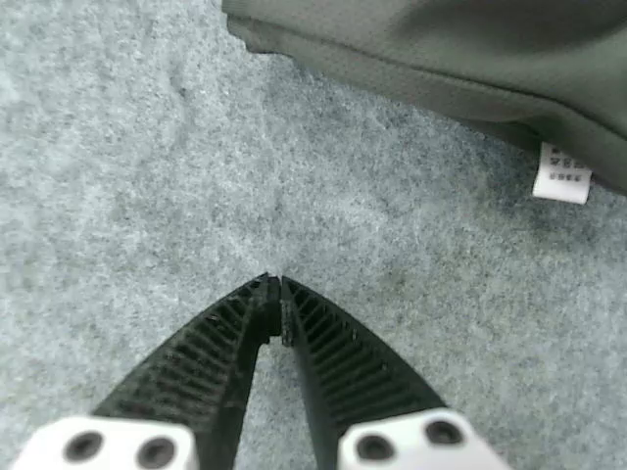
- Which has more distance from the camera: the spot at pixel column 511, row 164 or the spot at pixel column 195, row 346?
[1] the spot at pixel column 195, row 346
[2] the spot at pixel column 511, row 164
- 2
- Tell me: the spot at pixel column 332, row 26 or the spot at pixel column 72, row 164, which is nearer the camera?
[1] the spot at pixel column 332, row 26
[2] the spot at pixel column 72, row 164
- 1
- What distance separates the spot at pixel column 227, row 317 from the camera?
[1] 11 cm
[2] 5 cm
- 1
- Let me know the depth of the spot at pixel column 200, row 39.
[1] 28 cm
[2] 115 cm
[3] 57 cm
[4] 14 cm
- 4
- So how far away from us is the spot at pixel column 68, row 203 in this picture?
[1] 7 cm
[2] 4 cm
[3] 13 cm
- 3
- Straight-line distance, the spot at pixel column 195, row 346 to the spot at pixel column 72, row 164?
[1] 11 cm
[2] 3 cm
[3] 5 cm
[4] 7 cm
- 4
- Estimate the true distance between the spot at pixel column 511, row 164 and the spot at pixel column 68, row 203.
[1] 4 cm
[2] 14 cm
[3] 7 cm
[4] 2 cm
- 2
